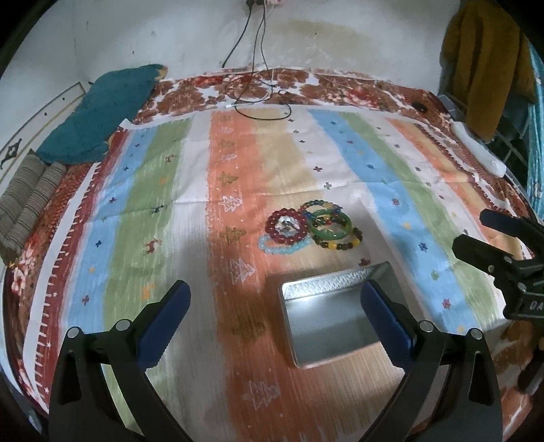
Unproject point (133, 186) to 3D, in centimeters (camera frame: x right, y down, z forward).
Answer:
(-31.4, -8.4, 37.9)

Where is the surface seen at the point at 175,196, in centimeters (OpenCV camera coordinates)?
(-18.9, -5.3, 36.1)

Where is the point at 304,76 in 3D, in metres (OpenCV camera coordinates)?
(0.131, -0.669, 0.771)

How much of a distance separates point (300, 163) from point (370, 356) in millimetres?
388

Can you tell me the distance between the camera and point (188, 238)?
0.307m

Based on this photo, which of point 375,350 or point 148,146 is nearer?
point 375,350

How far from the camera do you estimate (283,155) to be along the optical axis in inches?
17.95

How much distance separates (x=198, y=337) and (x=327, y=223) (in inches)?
10.34

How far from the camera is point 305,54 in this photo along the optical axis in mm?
754

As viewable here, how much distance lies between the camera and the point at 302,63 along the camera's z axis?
0.791 m

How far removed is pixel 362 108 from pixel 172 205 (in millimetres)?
799

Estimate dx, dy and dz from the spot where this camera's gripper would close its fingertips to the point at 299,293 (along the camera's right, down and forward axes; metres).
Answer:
(0.030, 0.050, 0.113)

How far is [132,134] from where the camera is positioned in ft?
1.710

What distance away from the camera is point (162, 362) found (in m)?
0.189

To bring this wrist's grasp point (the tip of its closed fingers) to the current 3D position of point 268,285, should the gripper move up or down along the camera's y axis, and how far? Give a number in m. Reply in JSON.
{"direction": "down", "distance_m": 0.046}

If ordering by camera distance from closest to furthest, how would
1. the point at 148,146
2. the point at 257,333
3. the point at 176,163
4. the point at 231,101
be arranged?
the point at 257,333, the point at 176,163, the point at 148,146, the point at 231,101

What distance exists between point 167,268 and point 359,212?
337mm

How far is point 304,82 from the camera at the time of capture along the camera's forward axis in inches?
29.98

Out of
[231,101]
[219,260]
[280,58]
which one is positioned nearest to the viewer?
[219,260]

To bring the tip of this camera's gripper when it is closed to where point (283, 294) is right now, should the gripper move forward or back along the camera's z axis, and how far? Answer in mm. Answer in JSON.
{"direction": "forward", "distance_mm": 95}

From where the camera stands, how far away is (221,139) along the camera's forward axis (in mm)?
485

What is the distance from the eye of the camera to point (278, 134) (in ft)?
1.686

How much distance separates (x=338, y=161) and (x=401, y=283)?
303 mm

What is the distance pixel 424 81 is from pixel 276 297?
1485 mm

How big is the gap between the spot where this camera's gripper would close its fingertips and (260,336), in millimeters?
139

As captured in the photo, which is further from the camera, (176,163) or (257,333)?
(176,163)

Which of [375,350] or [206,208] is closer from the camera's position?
[375,350]
